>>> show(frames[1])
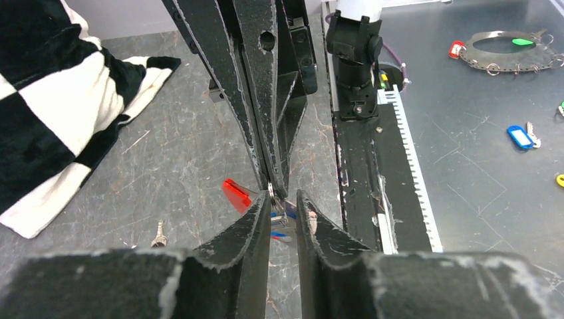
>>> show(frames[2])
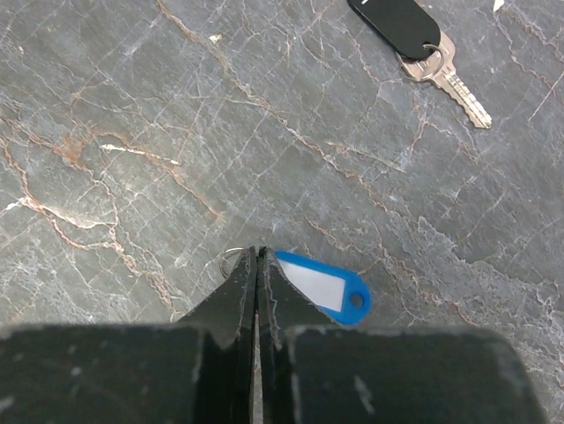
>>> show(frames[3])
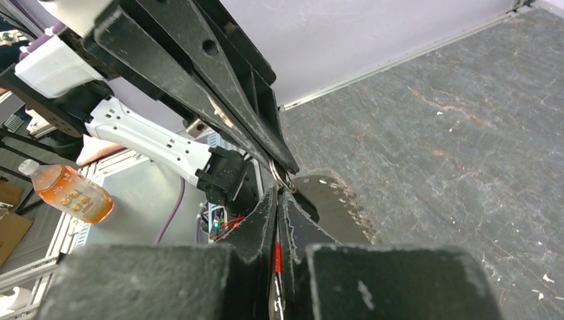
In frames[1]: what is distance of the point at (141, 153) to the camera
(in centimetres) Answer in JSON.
{"answer_cm": 56}
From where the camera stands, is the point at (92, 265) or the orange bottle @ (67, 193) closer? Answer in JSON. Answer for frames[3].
{"answer": "point at (92, 265)"}
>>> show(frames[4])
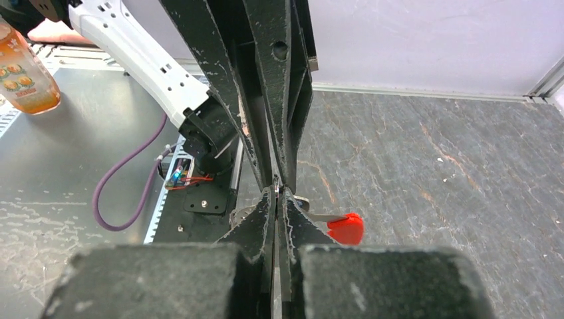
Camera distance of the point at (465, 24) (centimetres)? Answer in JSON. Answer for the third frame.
{"answer_cm": 72}
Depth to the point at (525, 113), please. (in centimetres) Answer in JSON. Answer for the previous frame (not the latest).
{"answer_cm": 50}
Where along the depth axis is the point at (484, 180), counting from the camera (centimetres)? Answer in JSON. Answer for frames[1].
{"answer_cm": 44}
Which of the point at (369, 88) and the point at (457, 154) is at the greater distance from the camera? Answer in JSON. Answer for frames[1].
{"answer": "point at (369, 88)"}
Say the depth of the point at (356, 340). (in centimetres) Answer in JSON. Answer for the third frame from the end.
{"answer_cm": 3}
